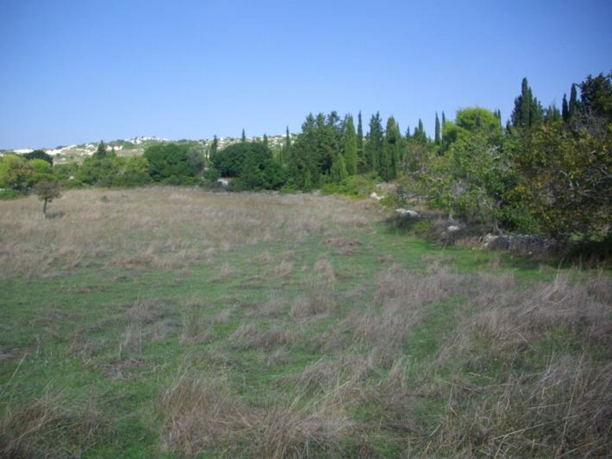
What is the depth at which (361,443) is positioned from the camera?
4.04 metres

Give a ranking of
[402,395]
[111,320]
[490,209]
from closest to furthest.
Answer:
[402,395]
[111,320]
[490,209]

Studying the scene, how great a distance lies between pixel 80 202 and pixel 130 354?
26941 millimetres

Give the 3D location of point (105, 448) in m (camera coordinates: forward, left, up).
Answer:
(4.05, 1.56, -1.71)

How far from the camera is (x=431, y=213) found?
2798cm

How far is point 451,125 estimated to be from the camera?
168ft

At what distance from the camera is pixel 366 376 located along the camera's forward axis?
17.6ft

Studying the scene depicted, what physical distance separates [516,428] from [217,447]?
89.8 inches

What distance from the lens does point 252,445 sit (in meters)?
3.88

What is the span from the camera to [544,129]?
13258 mm

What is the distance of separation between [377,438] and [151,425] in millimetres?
1893

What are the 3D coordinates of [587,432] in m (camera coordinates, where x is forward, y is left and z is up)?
(3.83, -2.07, -1.49)

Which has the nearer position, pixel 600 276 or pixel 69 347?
pixel 69 347

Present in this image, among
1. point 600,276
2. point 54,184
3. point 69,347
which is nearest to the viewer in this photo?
point 69,347

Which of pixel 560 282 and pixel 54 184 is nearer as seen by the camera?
pixel 560 282

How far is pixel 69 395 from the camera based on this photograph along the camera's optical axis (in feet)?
15.9

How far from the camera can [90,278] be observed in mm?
12734

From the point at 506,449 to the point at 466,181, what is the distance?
17295mm

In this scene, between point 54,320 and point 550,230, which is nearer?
point 54,320

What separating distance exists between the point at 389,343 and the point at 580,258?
965 centimetres

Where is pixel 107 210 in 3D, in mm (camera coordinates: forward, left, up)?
(27047, 10315, 993)

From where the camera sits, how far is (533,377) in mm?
5117

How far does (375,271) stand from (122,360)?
8648 millimetres
